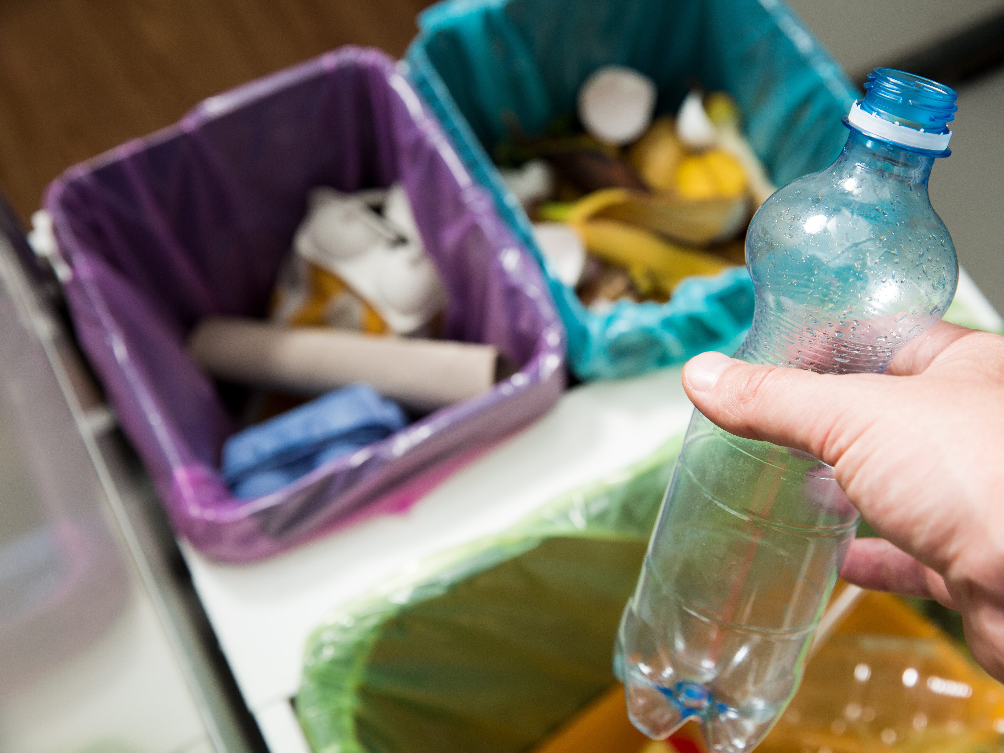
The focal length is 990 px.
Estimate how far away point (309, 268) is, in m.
0.660
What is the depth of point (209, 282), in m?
0.671
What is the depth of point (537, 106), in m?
0.722
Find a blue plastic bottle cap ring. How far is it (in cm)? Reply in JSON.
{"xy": [897, 131], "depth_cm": 30.6}
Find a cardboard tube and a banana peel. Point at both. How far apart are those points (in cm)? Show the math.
Cardboard tube: at (342, 360), depth ≈ 61.1 cm
Banana peel: at (658, 213), depth ≈ 63.9 cm
Difference across the image ≈ 21.9 cm
Depth difference = 63.9 - 61.1 = 2.8 cm
Distance = √(difference across the image² + depth difference²) = √(21.9² + 2.8²) = 22.1 cm
